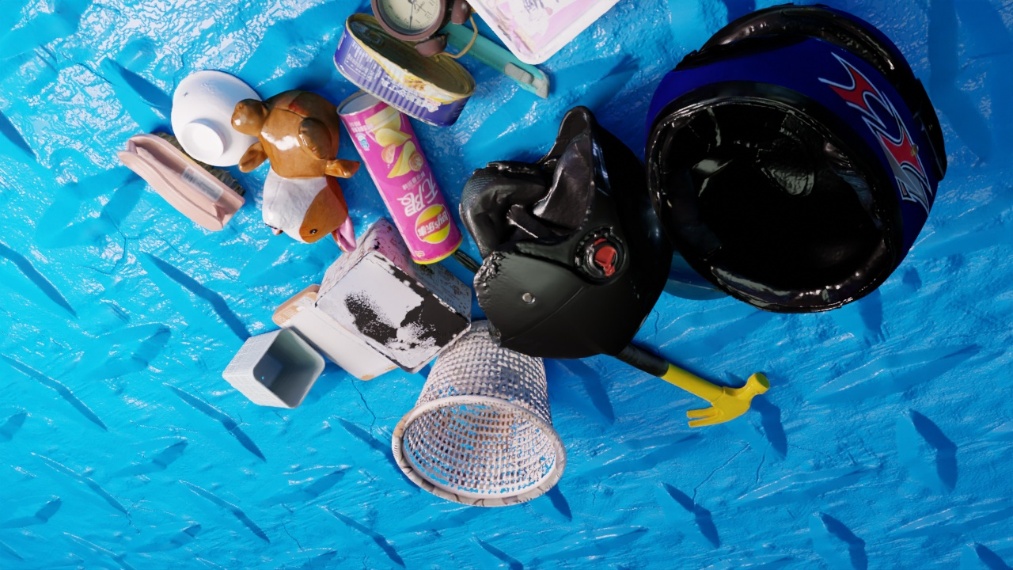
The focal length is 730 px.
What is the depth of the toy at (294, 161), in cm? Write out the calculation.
Edge pixels: (300, 90), (301, 242)
Real span across the line of sight ≈ 17.7 cm
Apparent span = √((301 − 300)² + (242 − 90)²) = 152 px
Depth = focal length × real span / apparent span = 730 × 17.7 / 152 = 85.0 cm
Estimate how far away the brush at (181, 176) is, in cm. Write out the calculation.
Edge pixels: (126, 141), (230, 218)
Real span across the line of sight ≈ 15.8 cm
Apparent span = √((230 − 126)² + (218 − 141)²) = 129 px
Depth = focal length × real span / apparent span = 730 × 15.8 / 129 = 89.4 cm
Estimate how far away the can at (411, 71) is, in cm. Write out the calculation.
Edge pixels: (340, 39), (464, 105)
Real span across the line of sight ≈ 15.0 cm
Apparent span = √((464 − 340)² + (105 − 39)²) = 140 px
Depth = focal length × real span / apparent span = 730 × 15.0 / 140 = 78.2 cm
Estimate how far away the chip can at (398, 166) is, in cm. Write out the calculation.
Edge pixels: (360, 91), (446, 257)
Real span across the line of sight ≈ 22.0 cm
Apparent span = √((446 − 360)² + (257 − 91)²) = 187 px
Depth = focal length × real span / apparent span = 730 × 22.0 / 187 = 85.9 cm
